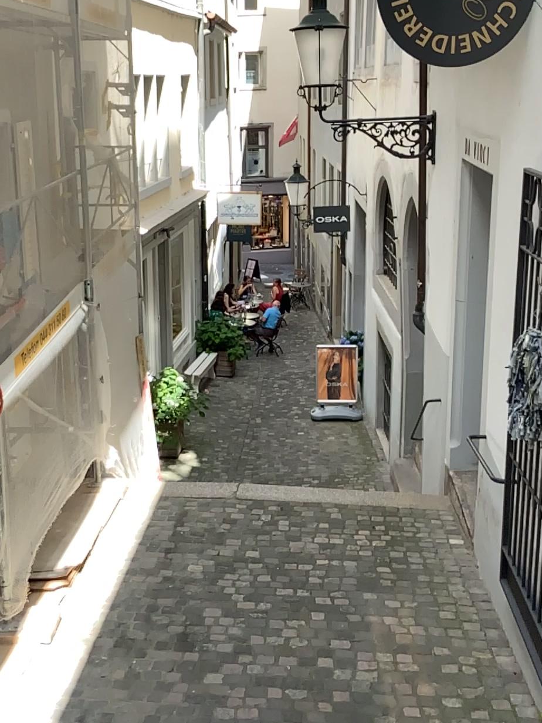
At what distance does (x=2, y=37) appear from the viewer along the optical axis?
178 inches

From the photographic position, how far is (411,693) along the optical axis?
4.31m

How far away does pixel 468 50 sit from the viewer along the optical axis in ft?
11.8

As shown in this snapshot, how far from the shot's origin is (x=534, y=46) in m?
4.15

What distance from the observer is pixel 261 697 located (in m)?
4.26

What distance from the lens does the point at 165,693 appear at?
427 cm

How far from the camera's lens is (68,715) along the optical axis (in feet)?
13.3
